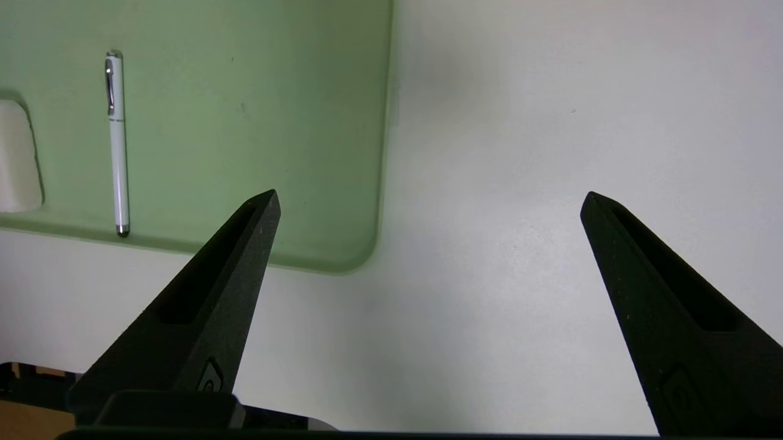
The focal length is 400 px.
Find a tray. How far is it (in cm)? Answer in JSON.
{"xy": [257, 74], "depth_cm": 28.3}
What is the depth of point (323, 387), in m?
0.326
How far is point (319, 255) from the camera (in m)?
0.303
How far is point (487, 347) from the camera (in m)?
0.300
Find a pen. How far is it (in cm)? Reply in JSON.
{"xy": [112, 55], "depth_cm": 28.5}
